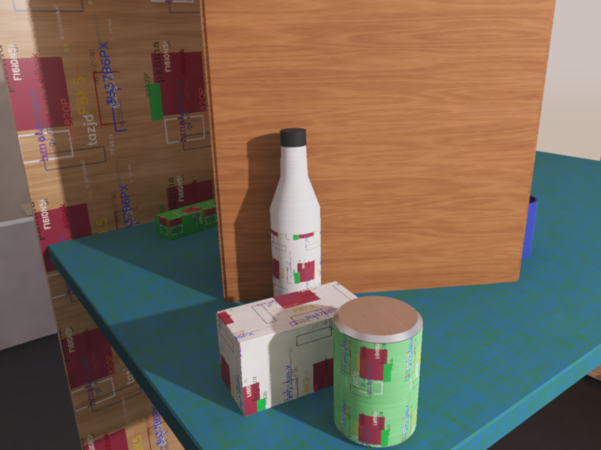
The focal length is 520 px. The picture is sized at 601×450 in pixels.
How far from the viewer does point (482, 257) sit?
709 mm

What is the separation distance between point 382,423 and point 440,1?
1.508 feet

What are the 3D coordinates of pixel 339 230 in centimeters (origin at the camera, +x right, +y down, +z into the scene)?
(5.1, 0.7, 67.1)

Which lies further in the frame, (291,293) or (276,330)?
(291,293)

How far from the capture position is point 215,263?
810 millimetres

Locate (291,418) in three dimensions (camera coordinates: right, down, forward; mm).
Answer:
(-9, 178, 476)

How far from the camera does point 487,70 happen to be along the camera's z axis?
62.3 centimetres

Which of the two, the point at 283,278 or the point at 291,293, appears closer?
the point at 291,293

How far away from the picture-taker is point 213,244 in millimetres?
888

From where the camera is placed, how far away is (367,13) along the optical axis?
586 mm

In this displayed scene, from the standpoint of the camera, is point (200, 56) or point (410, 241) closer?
point (410, 241)

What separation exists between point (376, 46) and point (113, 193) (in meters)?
0.572

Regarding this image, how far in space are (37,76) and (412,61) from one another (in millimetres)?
593

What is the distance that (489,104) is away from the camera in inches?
25.10

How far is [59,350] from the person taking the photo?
2.153 meters

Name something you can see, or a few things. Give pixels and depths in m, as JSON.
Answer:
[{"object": "bottle", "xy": [294, 220], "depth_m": 0.593}, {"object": "can", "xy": [376, 370], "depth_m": 0.408}, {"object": "box", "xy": [279, 346], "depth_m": 0.473}]

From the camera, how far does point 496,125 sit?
0.648 metres

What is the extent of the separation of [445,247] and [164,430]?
2.624ft
